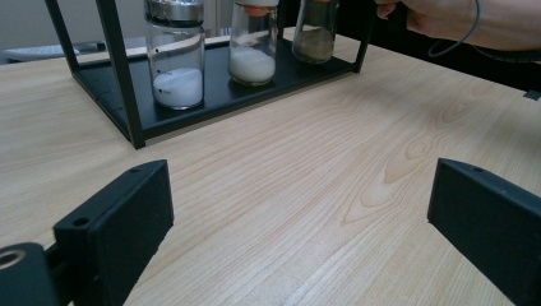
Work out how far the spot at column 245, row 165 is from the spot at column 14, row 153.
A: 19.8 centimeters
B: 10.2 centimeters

A

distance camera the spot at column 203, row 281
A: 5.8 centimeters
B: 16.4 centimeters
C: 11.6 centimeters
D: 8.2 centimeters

B

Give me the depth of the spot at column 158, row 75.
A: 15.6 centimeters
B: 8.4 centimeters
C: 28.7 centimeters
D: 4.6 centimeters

C

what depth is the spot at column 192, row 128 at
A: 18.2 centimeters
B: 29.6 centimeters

B

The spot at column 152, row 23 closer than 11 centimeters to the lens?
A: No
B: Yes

A

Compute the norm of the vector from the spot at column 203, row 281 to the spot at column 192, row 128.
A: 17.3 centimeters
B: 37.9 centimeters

A

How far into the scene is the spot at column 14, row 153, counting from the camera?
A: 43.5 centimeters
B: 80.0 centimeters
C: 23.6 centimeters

C

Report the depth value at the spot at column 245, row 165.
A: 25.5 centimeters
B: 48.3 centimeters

A

